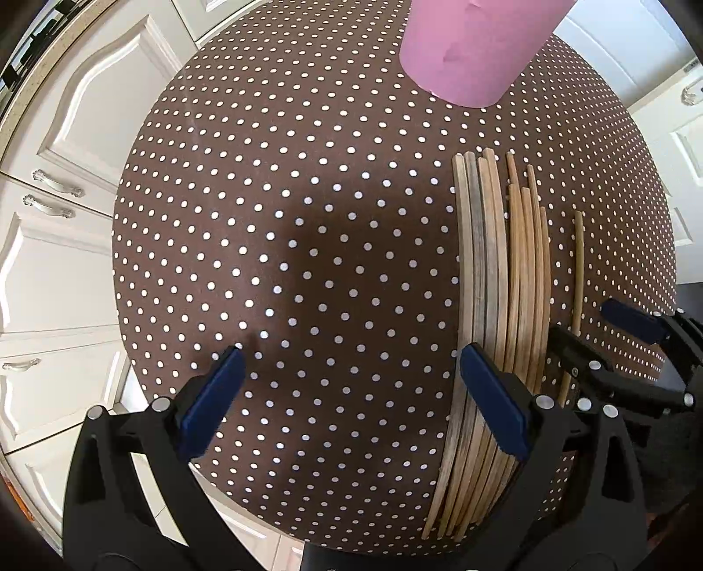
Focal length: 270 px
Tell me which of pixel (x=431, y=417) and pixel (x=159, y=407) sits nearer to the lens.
The closer one is pixel (x=159, y=407).

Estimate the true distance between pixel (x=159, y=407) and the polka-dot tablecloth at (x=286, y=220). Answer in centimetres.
I'd say 10.5 centimeters.

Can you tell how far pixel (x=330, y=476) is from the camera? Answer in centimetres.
The depth is 12.6 centimeters.

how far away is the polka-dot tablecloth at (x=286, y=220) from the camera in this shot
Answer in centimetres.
The polka-dot tablecloth at (x=286, y=220) sits about 13.5 centimeters away.

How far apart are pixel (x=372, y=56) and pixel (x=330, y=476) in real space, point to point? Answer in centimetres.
That's roughly 27.6 centimeters.

